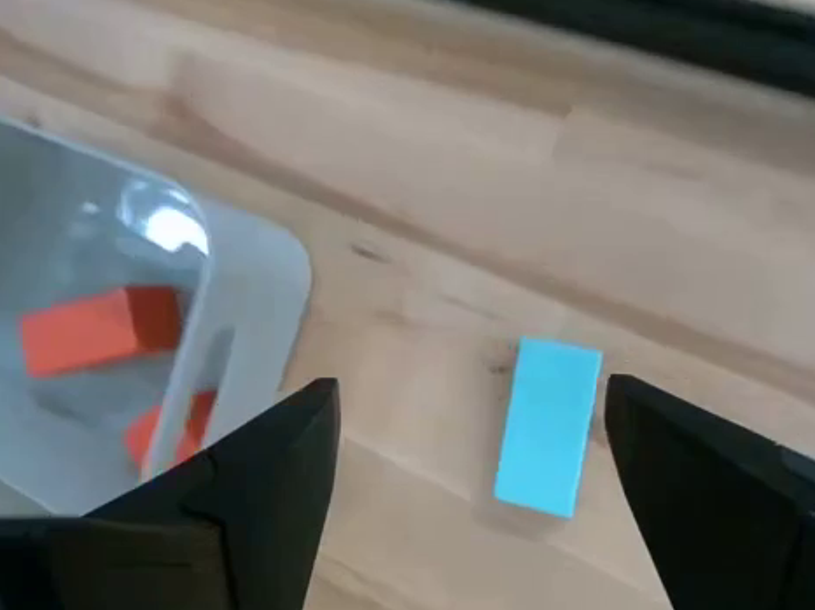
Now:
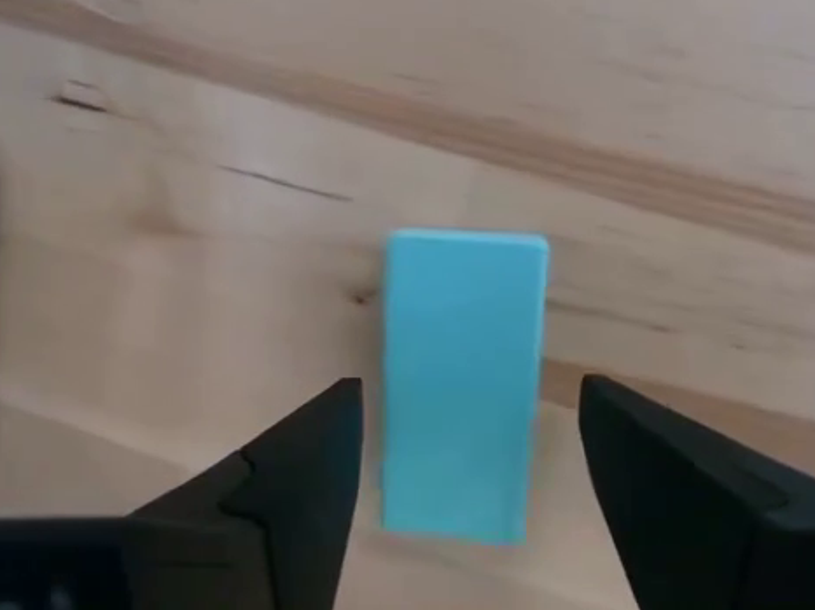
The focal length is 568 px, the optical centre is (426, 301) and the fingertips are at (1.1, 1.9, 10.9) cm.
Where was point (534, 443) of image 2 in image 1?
[583, 462]
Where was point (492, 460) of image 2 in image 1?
[559, 465]
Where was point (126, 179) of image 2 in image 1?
[382, 293]
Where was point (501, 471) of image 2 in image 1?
[563, 471]
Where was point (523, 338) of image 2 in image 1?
[584, 404]
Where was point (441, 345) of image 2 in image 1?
[541, 399]
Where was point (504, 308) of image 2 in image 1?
[576, 387]
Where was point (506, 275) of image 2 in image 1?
[579, 369]
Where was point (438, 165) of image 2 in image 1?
[549, 306]
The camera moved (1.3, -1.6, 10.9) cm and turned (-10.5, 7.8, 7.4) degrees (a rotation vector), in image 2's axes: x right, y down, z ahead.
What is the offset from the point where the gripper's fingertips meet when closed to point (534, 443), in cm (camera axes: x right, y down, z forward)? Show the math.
Same point in image 1: (583, 462)
Lens distortion: small
Without the rotation = (583, 462) rotated by (10.5, -7.8, -7.4) degrees = (510, 336)
Parallax in y = 336 − 443 = -107 px
Pixels from centre = 336 − 301 = 35 px
Depth = (focal length × move down − pixels from centre × move ahead) ÷ parallax = (568 × (-1.6) − 35 × 10.9) ÷ (-107) = (-908.8 − 381.5) ÷ (-107) = -1290.3 ÷ (-107) = 12.1 cm
Right of the camera = (x − centre x) × depth ÷ focal length = (534 − 426) × 12.1 ÷ 568 = 2.3 cm
Down from the camera = (y − centre y) × depth ÷ focal length = (443 − 301) × 12.1 ÷ 568 = 3.0 cm
From the fingertips = (right, down, depth) − fingertips = (2.3, 3.0, 12.1) − (1.1, 1.9, 10.9) = (1.2, 1.1, 1.2) cm
Would the fingertips close on that exact spot? maybe
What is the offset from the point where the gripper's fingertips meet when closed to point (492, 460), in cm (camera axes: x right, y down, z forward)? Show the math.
Same point in image 1: (559, 465)
Lens distortion: small
Without the rotation = (559, 465) rotated by (10.5, -7.8, -7.4) degrees = (489, 342)
Parallax in y = 342 − 460 = -118 px
Pixels from centre = 342 − 301 = 41 px
Depth = (focal length × move down − pixels from centre × move ahead) ÷ parallax = (568 × (-1.6) − 41 × 10.9) ÷ (-118) = (-908.8 − 446.9) ÷ (-118) = -1355.7 ÷ (-118) = 11.5 cm
Right of the camera = (x − centre x) × depth ÷ focal length = (492 − 426) × 11.5 ÷ 568 = 1.3 cm
Down from the camera = (y − centre y) × depth ÷ focal length = (460 − 301) × 11.5 ÷ 568 = 3.2 cm
From the fingertips = (right, down, depth) − fingertips = (1.3, 3.2, 11.5) − (1.1, 1.9, 10.9) = (0.2, 1.3, 0.6) cm
Would the fingertips close on that exact spot? maybe
